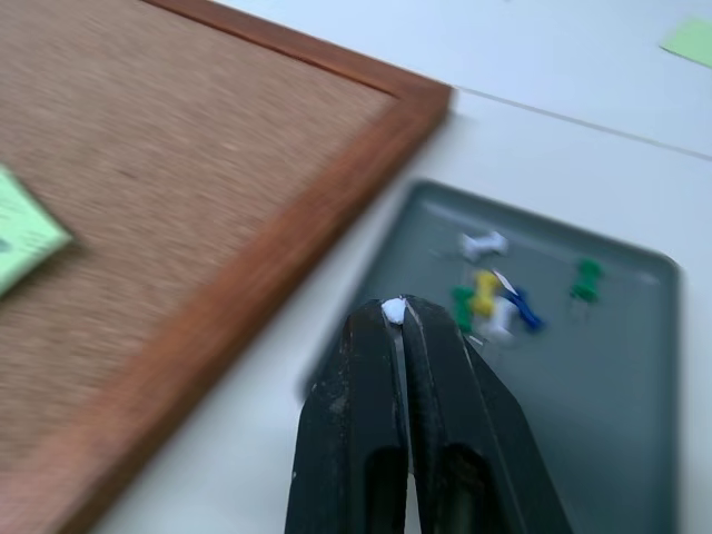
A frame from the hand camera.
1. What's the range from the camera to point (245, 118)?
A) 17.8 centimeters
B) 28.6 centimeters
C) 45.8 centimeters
A)
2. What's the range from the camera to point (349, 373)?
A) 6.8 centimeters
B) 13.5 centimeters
A)
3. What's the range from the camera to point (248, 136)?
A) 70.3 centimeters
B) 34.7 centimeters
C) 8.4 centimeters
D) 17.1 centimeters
D)
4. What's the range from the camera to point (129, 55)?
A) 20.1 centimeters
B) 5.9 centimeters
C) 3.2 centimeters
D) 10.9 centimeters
A)
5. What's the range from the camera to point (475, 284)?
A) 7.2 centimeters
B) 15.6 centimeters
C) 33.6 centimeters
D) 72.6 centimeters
B)
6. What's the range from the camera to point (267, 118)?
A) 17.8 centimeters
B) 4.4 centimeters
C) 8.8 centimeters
A)
